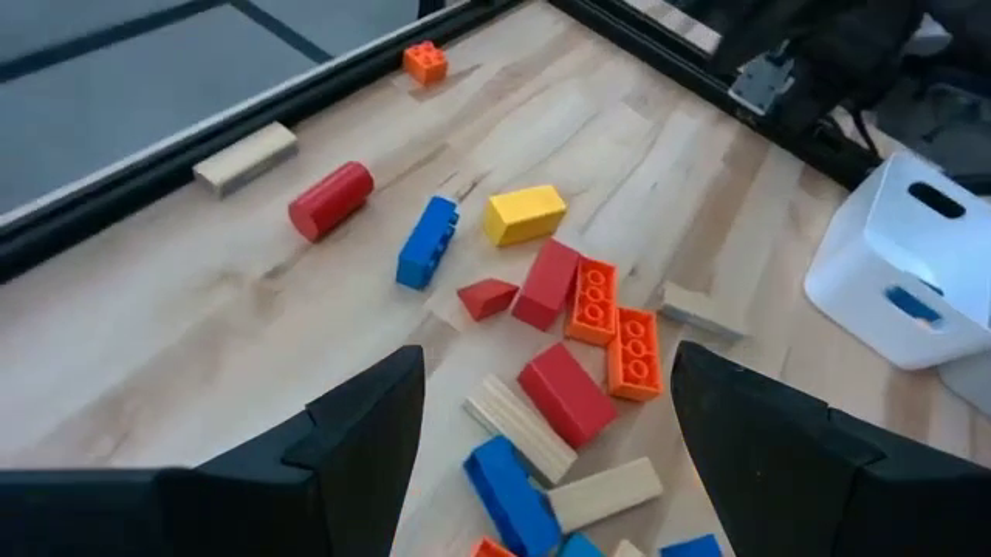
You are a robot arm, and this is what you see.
Input: How much length does the red block located at column 573, row 403 have?
Output: Estimated 6.0 cm.
Input: For my lab report, what is the width of the red block located at column 573, row 403?
Output: Just about 3.9 cm.
Input: distance camera the wooden block located at column 590, row 500
Output: I'd estimate 29.9 cm.
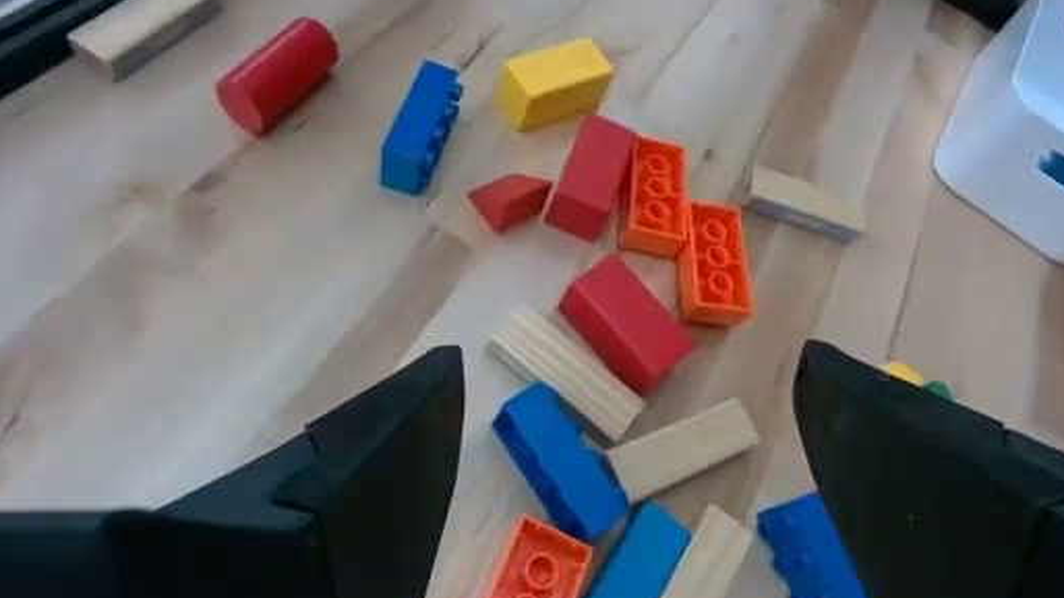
Input: How much length does the blue brick located at column 574, row 485 have?
Output: Estimated 6.3 cm.
Input: distance camera the blue brick located at column 574, row 485
Output: I'd estimate 26.9 cm.
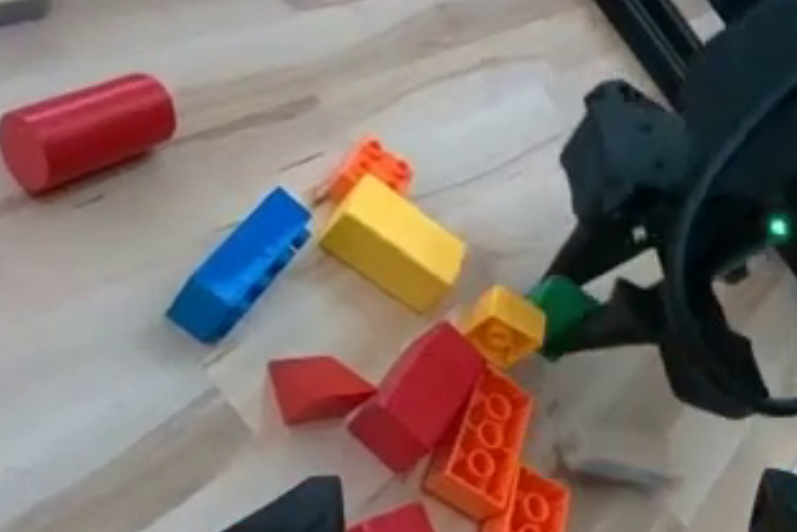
Input: distance camera the blue brick located at column 232, row 278
Output: I'd estimate 31.5 cm.
